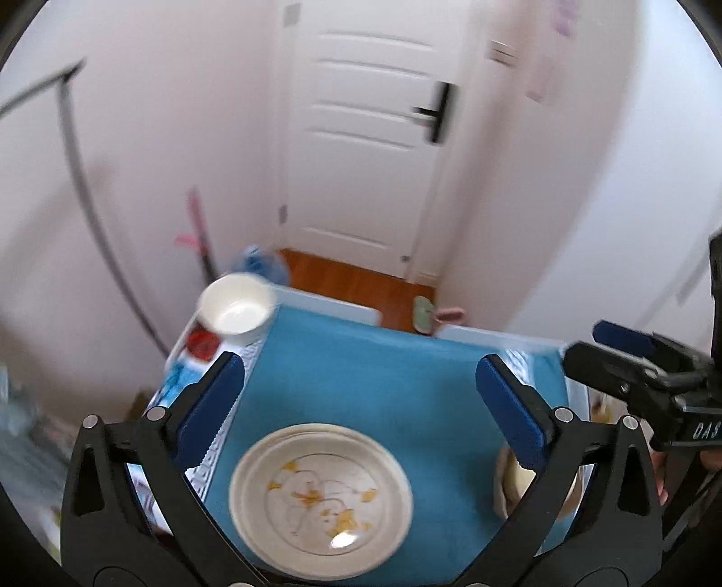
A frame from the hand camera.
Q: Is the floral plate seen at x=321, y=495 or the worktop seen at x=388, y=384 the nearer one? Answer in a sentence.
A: The floral plate sits closer.
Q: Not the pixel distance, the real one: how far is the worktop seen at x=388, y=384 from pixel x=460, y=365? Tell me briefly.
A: roughly 127mm
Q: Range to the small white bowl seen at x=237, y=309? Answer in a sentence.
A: That's 421mm.
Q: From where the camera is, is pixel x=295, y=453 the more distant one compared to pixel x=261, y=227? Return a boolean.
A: False
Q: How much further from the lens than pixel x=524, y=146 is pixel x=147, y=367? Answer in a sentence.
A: The gap is 97mm.
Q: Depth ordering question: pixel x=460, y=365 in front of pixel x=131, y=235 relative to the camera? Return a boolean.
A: True
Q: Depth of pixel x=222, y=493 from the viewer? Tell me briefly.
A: 231mm.
